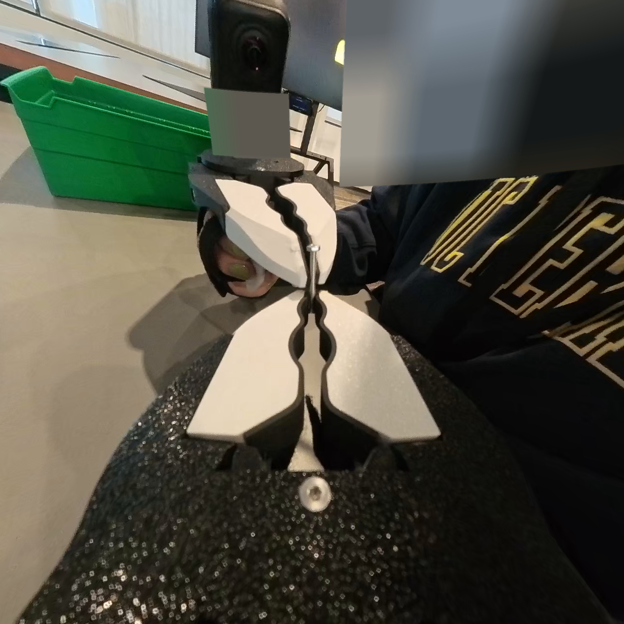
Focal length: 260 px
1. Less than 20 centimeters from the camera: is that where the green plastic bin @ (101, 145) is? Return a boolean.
False
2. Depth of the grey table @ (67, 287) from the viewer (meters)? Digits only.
0.211
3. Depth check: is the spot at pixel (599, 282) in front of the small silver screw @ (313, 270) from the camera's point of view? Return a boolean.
False
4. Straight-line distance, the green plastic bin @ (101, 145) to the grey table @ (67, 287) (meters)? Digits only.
0.190
